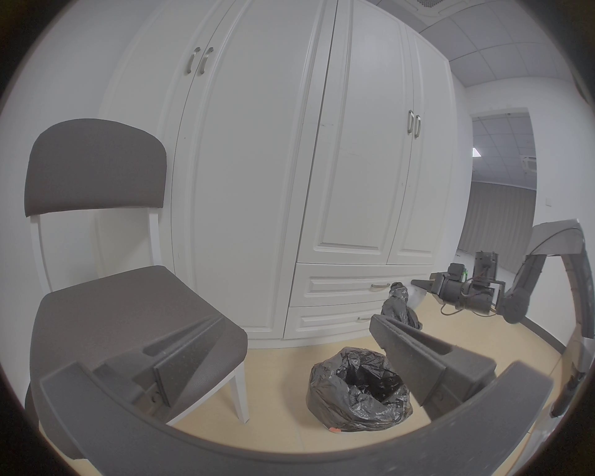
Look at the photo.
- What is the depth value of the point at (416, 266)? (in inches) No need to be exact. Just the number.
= 27
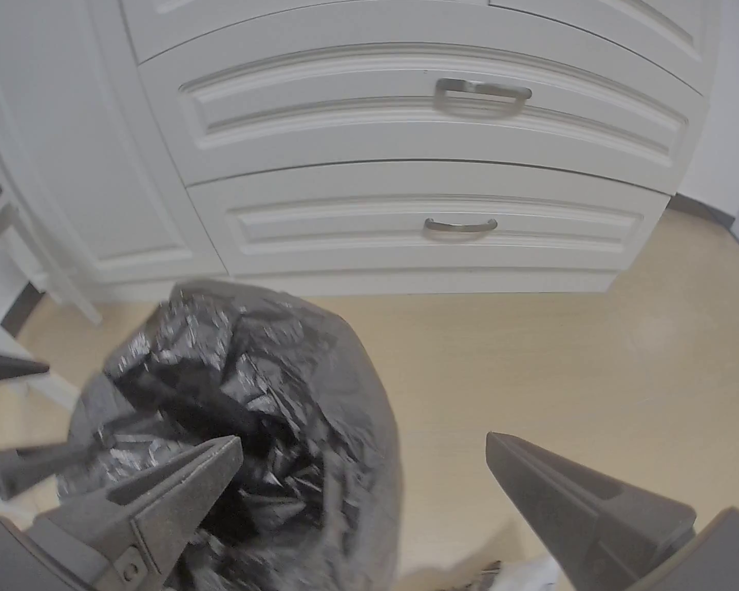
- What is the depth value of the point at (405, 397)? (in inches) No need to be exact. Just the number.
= 15
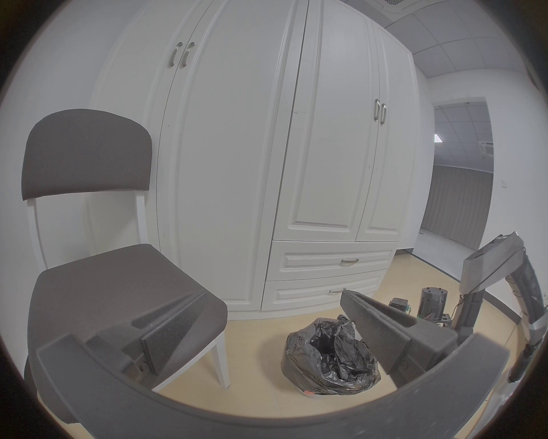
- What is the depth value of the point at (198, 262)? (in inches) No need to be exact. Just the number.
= 19
